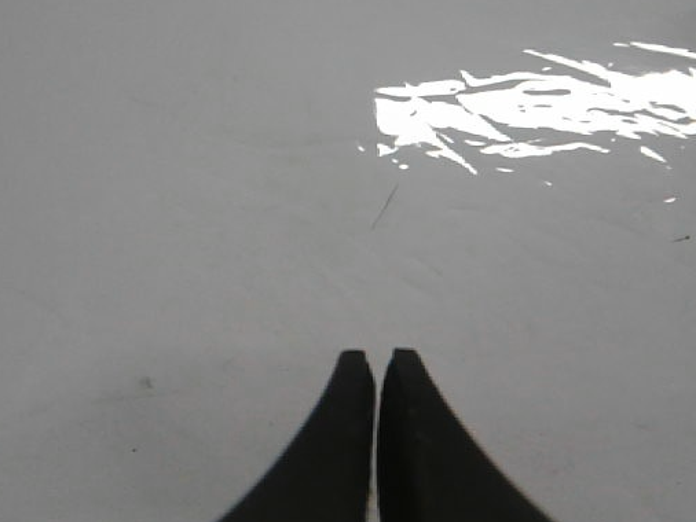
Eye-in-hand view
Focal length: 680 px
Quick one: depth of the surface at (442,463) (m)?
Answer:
0.081
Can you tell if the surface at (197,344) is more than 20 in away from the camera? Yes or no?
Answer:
No
